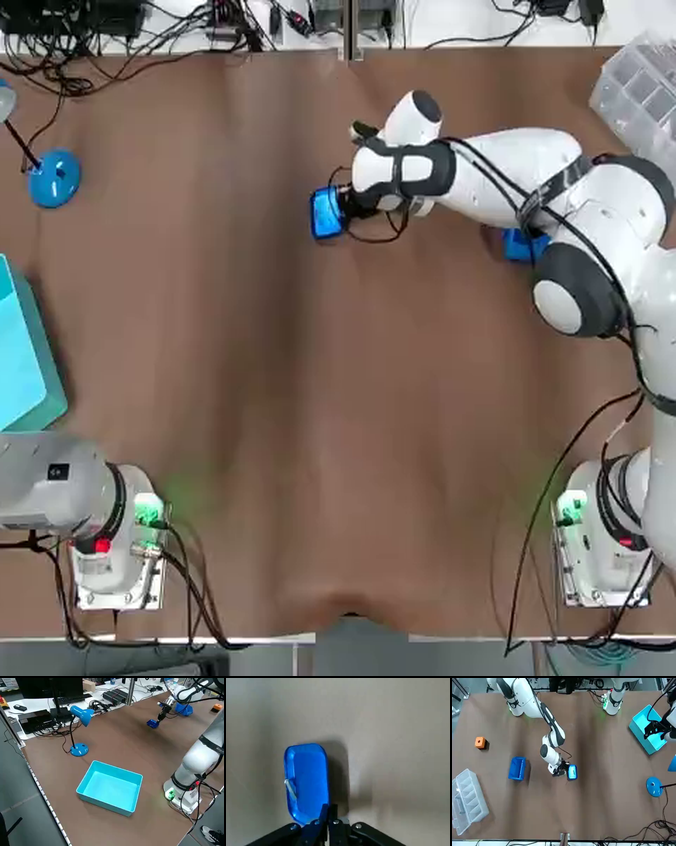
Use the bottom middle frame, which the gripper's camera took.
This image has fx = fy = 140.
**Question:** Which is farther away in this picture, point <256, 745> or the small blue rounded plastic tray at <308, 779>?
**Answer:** point <256, 745>

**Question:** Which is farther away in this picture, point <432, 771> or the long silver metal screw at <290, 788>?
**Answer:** long silver metal screw at <290, 788>

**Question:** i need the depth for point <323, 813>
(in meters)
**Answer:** 0.126

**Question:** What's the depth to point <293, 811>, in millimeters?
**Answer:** 186

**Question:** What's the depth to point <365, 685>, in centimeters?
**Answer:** 14.0

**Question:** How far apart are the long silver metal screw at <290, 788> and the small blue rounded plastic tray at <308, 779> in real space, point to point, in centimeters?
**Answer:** 2.9

